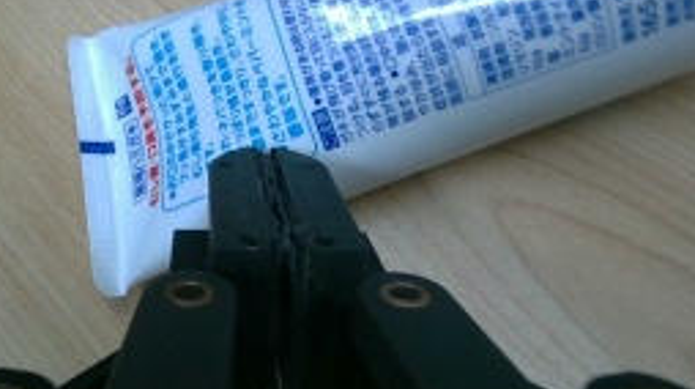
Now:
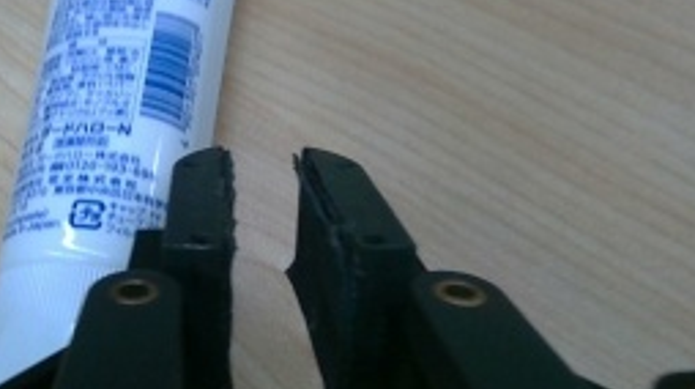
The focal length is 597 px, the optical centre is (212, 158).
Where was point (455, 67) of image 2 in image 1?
out of view
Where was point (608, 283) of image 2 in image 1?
out of view
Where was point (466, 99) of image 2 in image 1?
out of view
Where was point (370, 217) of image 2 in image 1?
on the gripper
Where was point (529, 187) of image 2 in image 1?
out of view
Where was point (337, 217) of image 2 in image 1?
on the gripper
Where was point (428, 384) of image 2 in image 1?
on the gripper
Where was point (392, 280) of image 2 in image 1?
on the gripper
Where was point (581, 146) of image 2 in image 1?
out of view
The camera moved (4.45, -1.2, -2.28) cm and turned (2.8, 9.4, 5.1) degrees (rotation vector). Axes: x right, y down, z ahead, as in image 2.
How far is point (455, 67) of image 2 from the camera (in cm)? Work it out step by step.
In image 1: out of view, so can't triangulate
Depth by eye ≈ 16.2 cm
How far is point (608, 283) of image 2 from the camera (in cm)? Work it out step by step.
In image 1: out of view, so can't triangulate
Depth by eye ≈ 13.5 cm
